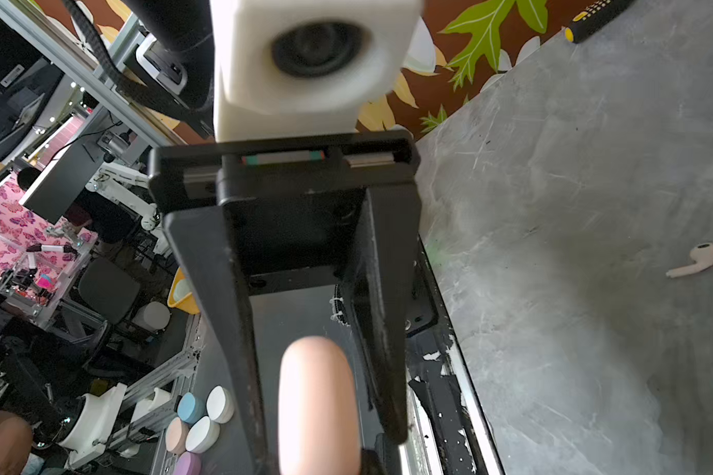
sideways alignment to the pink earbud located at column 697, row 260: 29cm to the right
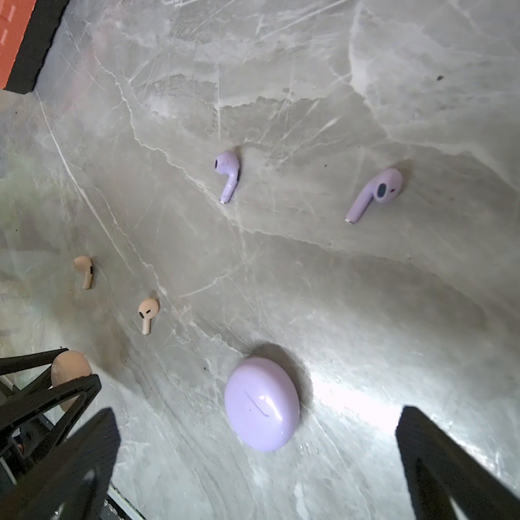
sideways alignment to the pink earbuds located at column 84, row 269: 18cm to the left
